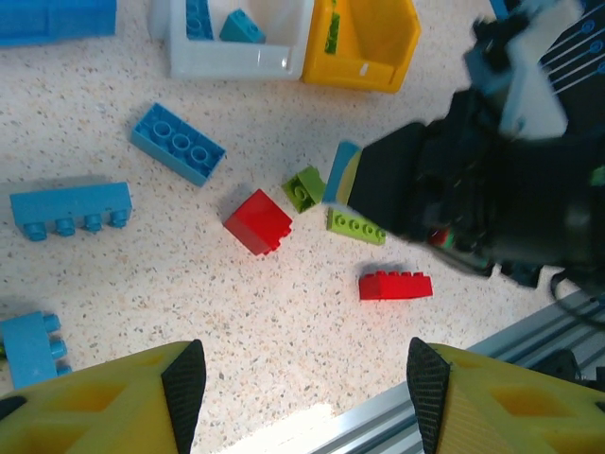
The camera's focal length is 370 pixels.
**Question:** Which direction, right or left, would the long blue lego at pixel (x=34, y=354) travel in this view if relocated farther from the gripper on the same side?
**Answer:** left

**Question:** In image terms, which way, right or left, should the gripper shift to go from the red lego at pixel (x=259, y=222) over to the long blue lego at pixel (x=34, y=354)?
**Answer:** left

